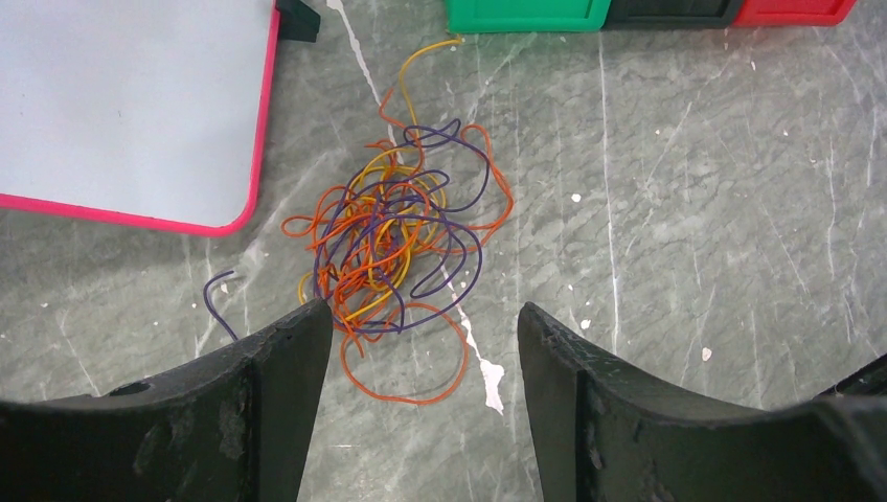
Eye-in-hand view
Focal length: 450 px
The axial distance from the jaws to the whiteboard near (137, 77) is 12.9 cm.
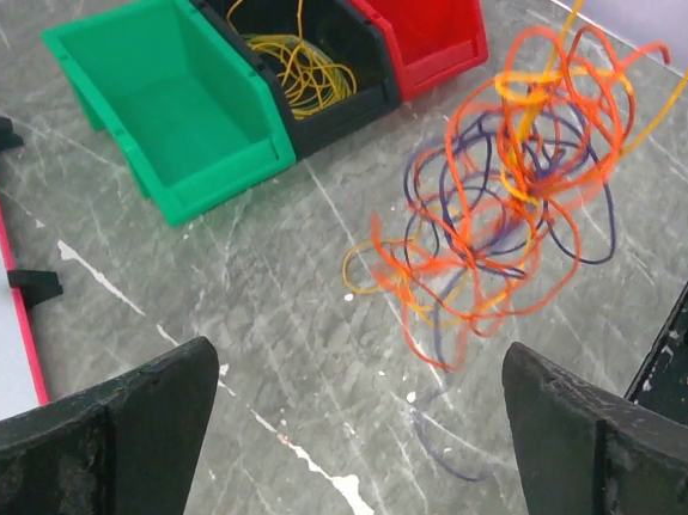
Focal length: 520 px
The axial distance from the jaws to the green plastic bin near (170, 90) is 37.8 cm.
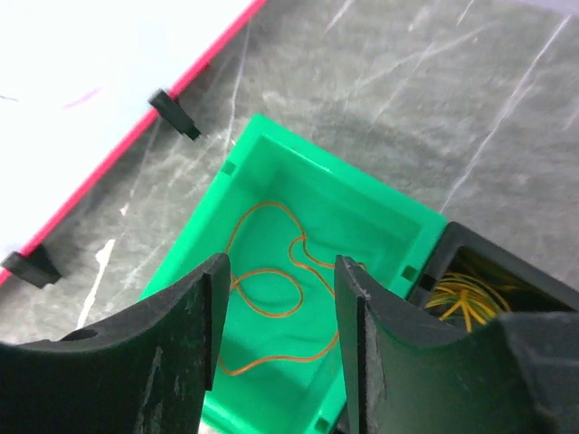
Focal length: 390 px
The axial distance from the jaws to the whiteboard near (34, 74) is 13.9 cm.
